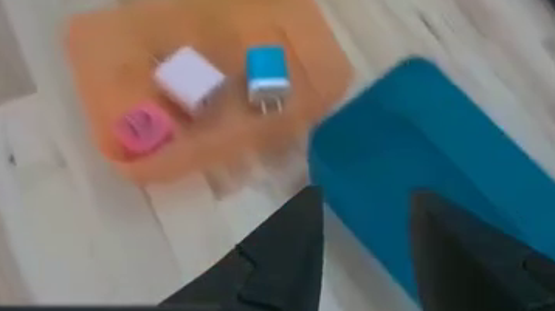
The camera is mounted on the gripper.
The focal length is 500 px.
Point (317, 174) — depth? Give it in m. 0.364 m
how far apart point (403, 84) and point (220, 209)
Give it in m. 0.172 m
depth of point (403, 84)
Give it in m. 0.389 m
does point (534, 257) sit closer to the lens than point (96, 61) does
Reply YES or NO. YES
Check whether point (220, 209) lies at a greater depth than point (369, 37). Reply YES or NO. NO
